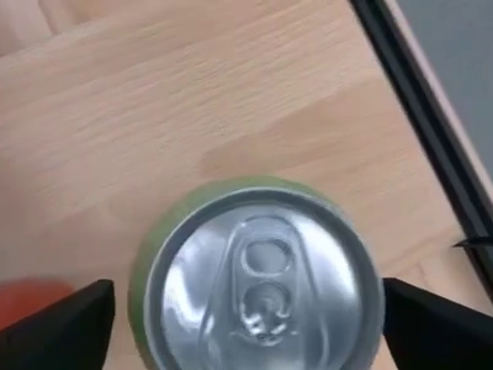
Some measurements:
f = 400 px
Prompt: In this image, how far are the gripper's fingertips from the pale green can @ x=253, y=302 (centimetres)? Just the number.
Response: 2.0

